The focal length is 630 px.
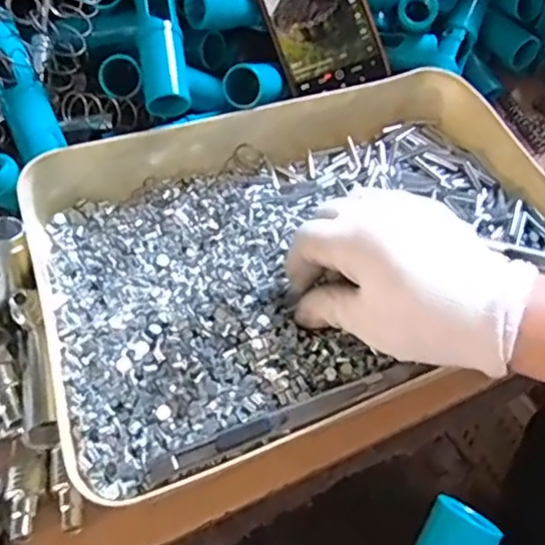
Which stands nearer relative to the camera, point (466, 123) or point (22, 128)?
point (22, 128)

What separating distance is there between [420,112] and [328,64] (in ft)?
0.30

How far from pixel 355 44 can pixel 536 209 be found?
0.579 ft

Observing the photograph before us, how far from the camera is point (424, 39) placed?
1.542ft

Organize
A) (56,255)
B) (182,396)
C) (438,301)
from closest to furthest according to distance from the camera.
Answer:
(438,301) < (182,396) < (56,255)

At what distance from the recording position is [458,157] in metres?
0.46

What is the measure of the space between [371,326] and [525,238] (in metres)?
0.15

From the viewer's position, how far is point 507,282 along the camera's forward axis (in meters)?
0.31

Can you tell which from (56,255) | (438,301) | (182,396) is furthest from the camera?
(56,255)

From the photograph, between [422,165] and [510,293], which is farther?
[422,165]

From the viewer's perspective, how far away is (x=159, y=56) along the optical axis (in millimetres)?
411

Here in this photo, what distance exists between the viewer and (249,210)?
0.43 m

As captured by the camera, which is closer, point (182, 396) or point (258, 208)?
point (182, 396)

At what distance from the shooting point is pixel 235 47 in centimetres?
46.8

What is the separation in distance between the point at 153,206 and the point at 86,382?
5.52 inches

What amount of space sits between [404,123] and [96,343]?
294mm

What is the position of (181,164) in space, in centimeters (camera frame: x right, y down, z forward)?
(-6.5, -7.8, 44.7)

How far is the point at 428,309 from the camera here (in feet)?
0.98

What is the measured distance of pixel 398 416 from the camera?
0.38m

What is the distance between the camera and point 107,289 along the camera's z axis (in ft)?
1.26

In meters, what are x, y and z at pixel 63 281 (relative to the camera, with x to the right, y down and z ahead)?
(-0.127, 0.004, 0.389)

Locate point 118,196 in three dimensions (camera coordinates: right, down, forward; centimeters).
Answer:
(-10.7, -5.3, 43.6)
